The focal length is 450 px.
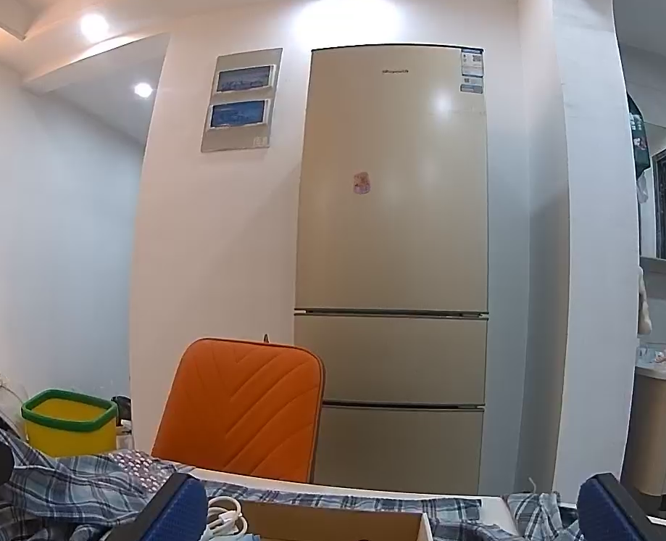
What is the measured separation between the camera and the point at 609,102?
1.169m

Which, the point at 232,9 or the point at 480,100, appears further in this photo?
the point at 232,9

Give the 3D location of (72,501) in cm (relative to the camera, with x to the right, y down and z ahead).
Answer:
(-27.6, 21.4, 35.0)

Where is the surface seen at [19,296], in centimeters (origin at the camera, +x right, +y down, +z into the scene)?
(-209.4, 6.3, 241.7)

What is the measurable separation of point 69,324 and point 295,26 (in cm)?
247.3

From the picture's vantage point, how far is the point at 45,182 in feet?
8.539

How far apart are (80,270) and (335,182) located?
258.3 cm

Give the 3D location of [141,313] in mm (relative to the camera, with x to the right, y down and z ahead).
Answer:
(-860, 163, 1860)

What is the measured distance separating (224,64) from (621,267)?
1.846 metres

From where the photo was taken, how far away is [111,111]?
2902mm

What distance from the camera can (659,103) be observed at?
5.045ft

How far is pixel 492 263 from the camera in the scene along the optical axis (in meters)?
1.620

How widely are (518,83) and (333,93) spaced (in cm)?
92.1

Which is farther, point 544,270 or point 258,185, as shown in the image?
point 258,185

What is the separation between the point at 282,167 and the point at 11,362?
2.198 metres

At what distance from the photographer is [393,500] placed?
19.03 inches

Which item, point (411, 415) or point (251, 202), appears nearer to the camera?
point (411, 415)

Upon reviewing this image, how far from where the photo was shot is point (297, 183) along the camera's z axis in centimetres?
177.7

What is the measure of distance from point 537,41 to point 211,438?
170.1 centimetres

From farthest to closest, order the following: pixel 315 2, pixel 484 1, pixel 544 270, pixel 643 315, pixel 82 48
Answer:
pixel 82 48 → pixel 315 2 → pixel 484 1 → pixel 544 270 → pixel 643 315

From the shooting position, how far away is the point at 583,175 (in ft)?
3.837

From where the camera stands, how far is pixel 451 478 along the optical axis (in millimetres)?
1075

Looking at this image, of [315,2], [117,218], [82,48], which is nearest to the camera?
[315,2]
